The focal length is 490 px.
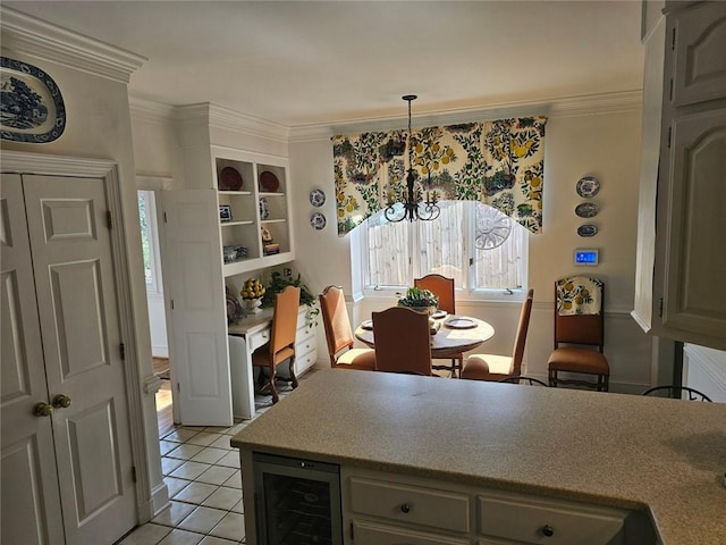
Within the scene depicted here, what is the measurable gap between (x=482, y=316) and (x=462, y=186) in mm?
1283

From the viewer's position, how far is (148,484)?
9.23ft

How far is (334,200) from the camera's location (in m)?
5.02

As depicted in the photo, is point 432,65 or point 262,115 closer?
point 432,65

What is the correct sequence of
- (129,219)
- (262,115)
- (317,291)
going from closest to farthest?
(129,219)
(262,115)
(317,291)

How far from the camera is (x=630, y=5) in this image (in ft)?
7.02

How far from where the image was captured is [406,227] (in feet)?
16.7

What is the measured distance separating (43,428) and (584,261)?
13.4 feet

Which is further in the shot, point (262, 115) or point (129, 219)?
point (262, 115)

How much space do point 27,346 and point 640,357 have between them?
4.47 meters

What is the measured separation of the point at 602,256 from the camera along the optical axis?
14.0 feet

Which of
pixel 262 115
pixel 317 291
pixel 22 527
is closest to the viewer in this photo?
pixel 22 527

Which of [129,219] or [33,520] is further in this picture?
[129,219]

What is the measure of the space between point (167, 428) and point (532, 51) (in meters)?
3.84

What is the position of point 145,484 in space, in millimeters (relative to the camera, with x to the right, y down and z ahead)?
(-1248, 1216, 2801)

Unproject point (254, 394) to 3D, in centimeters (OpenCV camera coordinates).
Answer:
(-102, 115, 461)

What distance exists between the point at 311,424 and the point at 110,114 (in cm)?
191

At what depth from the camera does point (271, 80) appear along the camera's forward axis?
123 inches

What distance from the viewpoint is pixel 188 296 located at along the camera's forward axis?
388 centimetres

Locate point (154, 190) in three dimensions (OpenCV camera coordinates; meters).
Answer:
(-1.59, -0.63, 3.72)

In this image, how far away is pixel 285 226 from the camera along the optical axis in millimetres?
5176

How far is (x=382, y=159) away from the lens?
4.75 meters

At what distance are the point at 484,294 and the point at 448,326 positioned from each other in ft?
2.81
